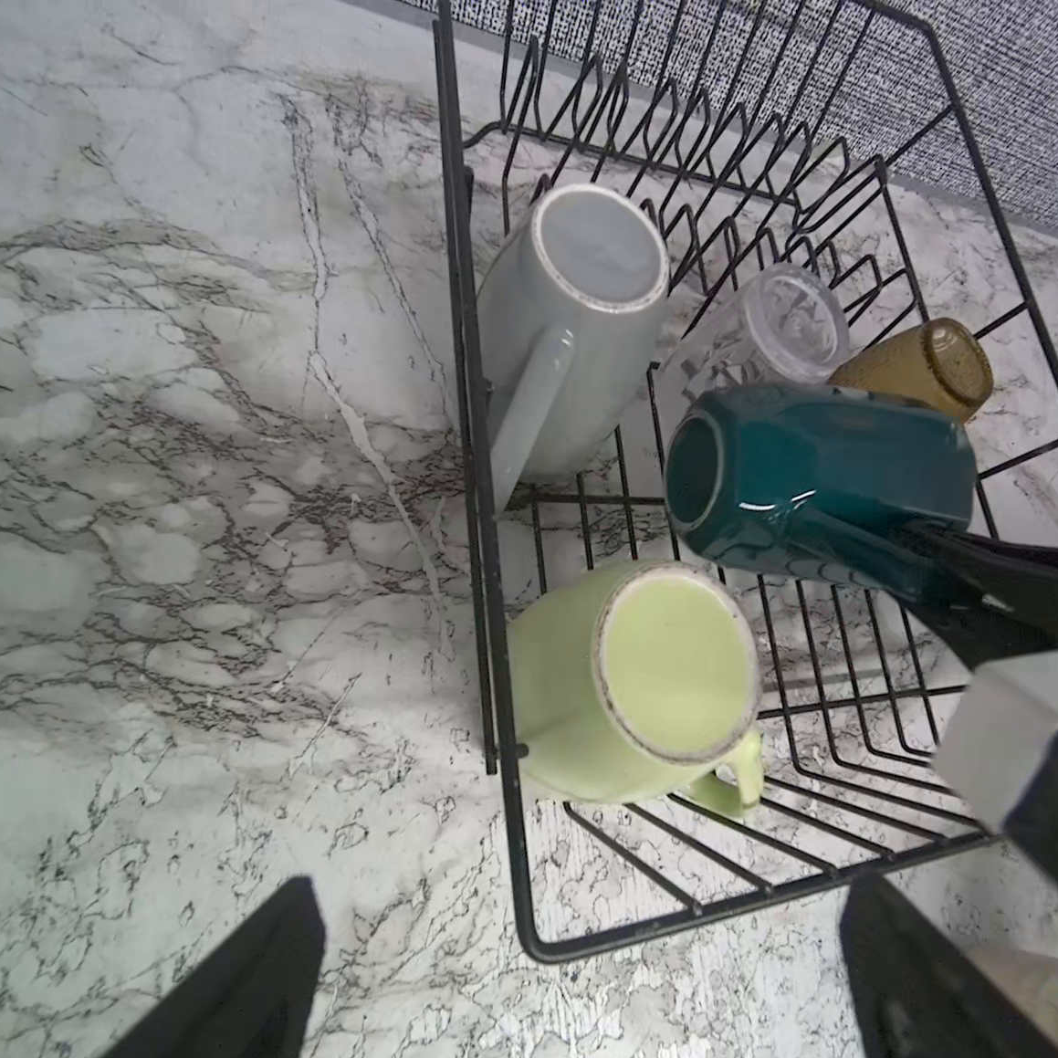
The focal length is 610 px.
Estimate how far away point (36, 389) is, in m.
0.251
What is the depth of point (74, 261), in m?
0.271
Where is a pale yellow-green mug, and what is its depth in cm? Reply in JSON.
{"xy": [633, 652], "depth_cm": 16.8}
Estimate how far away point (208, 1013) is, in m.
0.067
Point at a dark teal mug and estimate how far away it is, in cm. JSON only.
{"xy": [803, 473], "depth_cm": 20.3}
